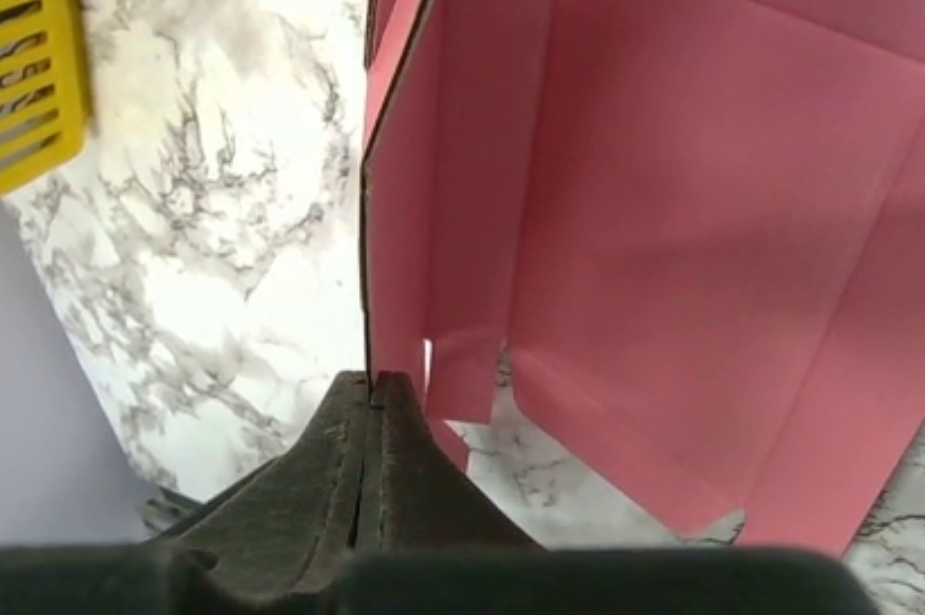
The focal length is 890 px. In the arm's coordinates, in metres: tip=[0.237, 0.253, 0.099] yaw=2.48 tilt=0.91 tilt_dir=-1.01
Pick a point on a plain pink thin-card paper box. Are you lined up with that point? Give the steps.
Plain pink thin-card paper box: pixel (681, 161)
Spot straight below the gripper: (678, 227)
Offset right in the picture ≈ -0.002 m
Offset up in the picture ≈ 0.015 m
Picture right, in the arm's axes = (cos(yaw), sin(yaw)) = (cos(2.48), sin(2.48)) = (-0.789, 0.614)
Picture up, in the arm's axes = (-sin(yaw), cos(yaw)) = (-0.614, -0.789)
Move = offset right × picture right + offset up × picture up = -0.002 × (-0.789, 0.614) + 0.015 × (-0.614, -0.789) = (-0.008, -0.013) m
Target = tip + move = (0.237, 0.253) + (-0.008, -0.013) = (0.229, 0.240) m
Distance to move = √((-0.008)² + (-0.013)²) = 0.015 m
Lined up (within 0.02 m)? 0.015 < 0.02, so yes
